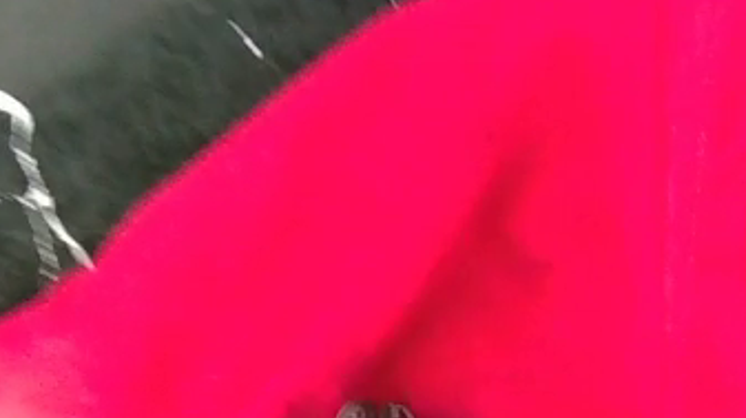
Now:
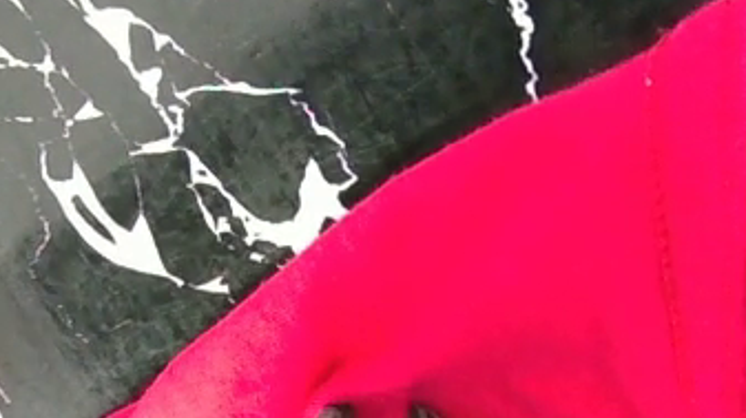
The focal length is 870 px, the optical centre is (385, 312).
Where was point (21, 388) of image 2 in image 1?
out of view
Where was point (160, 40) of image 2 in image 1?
out of view
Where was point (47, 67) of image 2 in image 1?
out of view
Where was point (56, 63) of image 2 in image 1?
out of view
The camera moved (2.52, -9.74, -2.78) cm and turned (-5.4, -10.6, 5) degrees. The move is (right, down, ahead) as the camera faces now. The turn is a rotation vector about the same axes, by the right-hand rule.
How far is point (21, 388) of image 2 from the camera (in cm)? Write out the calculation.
Same point in image 1: out of view, so can't triangulate
Depth by eye ≈ 17.4 cm
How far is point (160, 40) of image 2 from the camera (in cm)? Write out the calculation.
Same point in image 1: out of view, so can't triangulate
Depth by eye ≈ 13.9 cm
